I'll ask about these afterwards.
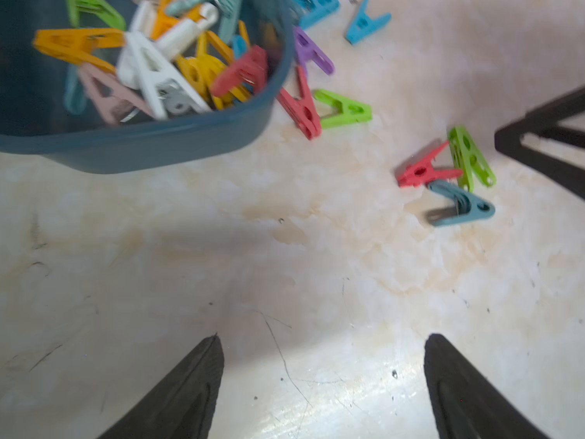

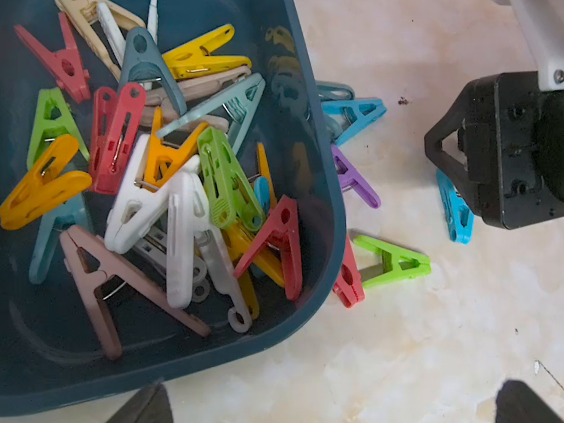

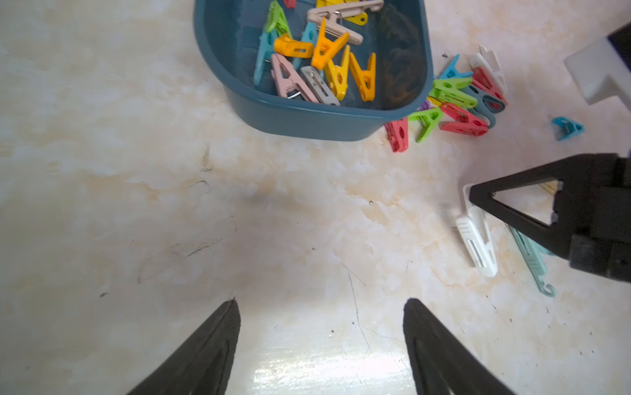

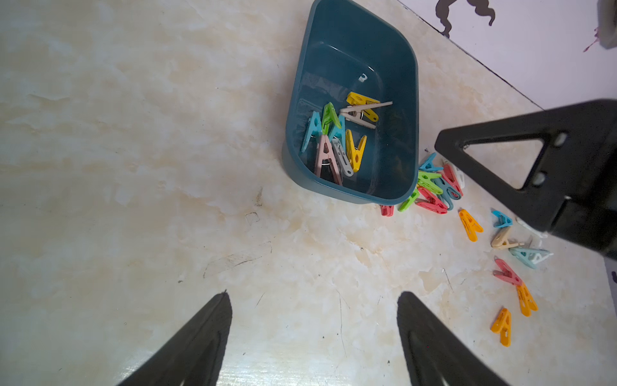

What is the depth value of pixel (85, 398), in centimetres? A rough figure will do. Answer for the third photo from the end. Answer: Approx. 15 centimeters
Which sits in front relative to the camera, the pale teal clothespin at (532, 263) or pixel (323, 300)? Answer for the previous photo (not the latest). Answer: Pixel (323, 300)
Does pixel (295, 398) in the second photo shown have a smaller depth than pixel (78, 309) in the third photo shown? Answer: No
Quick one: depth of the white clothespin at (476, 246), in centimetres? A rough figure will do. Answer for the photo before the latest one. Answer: Approx. 20 centimeters
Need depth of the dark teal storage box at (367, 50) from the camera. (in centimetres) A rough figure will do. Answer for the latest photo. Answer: Approx. 33 centimeters
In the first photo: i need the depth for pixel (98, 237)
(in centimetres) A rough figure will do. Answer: Approx. 17 centimeters
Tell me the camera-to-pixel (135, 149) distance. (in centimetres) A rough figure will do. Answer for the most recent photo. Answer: Approx. 21 centimeters
